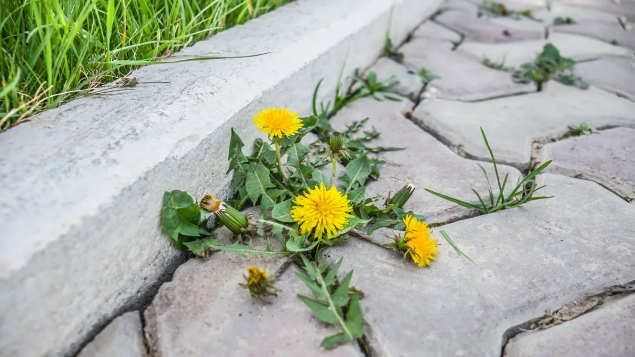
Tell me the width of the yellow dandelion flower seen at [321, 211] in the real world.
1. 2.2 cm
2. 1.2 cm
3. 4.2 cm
3
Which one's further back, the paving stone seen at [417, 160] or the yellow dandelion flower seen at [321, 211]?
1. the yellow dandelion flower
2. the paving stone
2
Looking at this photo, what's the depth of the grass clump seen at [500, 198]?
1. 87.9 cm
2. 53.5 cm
2
